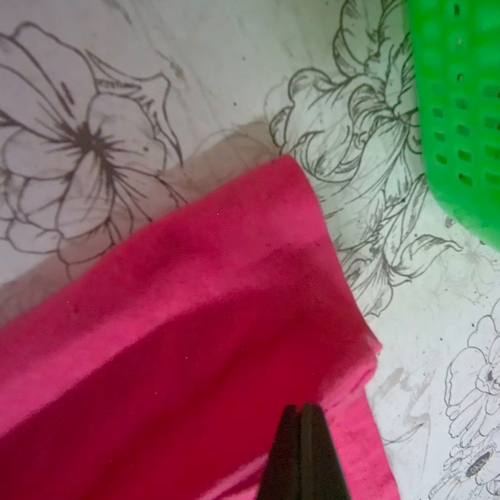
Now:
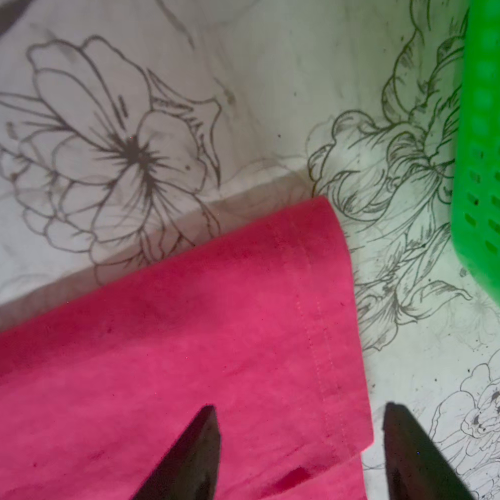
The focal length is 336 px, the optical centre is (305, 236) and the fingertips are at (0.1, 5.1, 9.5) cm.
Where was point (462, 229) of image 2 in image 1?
[436, 172]
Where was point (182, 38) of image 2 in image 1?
[117, 14]
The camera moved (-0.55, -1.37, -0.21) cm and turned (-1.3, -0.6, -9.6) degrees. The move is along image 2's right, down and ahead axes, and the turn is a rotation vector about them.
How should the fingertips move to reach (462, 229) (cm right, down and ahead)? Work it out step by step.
In image 1: (436, 172)
Lens distortion: small, but non-square pixels can throw off triangulation
Estimated depth ≈ 12.4 cm
Right of the camera = (x - centre x) × depth / focal length = (462 - 305) × 12.4 / 336 = 5.8 cm
Down from the camera = (y - centre y) × depth / focal length = (229 - 236) × 12.4 / 336 = -0.3 cm
From the fingertips = (right, down, depth) - fingertips = (5.8, -0.3, 12.4) - (0.1, 5.1, 9.5) = (5.7, -5.4, 2.9) cm
Between the fingers? no
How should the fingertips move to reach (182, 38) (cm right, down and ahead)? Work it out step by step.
In image 1: (117, 14)
Lens distortion: small
With the camera's turn undone = (117, 14) rotated by (1.3, 0.6, 9.6) degrees = (159, -24)
Shift in y = -24 - 38 = -62 px
Pixels from centre = -24 - 236 = -260 px
Depth = (focal length × move down - pixels from centre × move ahead) / shift = (336 × (-1.37) - (-260) × (-0.21)) / (-62) = (-460.32 - 54.6) / (-62) = -514.92 / (-62) = 8.3 cm
Right of the camera ≈ -3.0 cm
Down from the camera ≈ -4.6 cm
From the fingertips = (right, down, depth) - fingertips = (-3.0, -4.6, 8.3) - (0.1, 5.1, 9.5) = (-3.1, -9.7, -1.2) cm
Between the fingers? no
